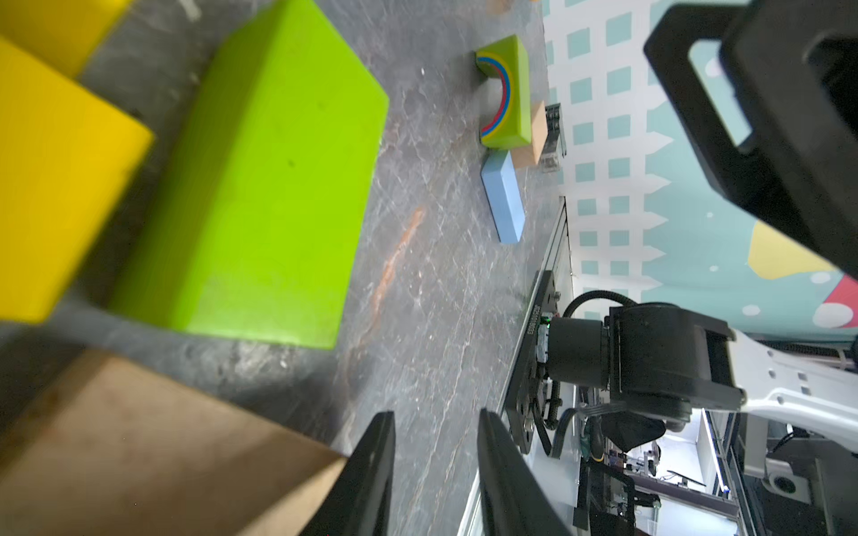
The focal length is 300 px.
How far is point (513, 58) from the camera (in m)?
0.189
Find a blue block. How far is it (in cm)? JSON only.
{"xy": [498, 172], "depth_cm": 20.0}
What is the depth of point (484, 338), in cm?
20.9
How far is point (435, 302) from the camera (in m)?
0.152
